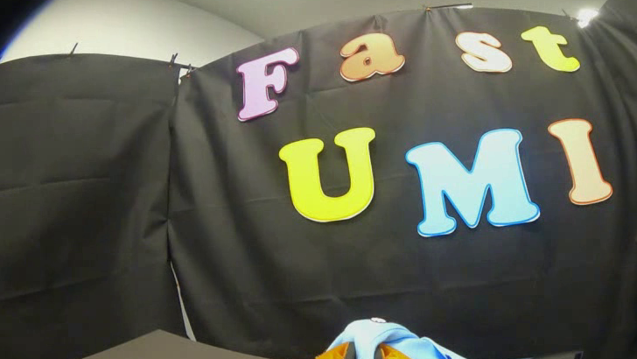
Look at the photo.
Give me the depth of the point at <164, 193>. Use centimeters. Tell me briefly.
It's roughly 101 cm from the lens.
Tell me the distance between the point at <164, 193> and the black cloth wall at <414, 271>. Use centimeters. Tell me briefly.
Estimated: 96 cm.
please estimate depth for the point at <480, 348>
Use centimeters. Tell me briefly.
It's 60 cm away.
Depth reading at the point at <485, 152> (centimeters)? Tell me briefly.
The camera is 71 cm from the point at <485, 152>.
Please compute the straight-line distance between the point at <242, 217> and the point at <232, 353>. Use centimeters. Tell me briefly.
Around 59 cm.
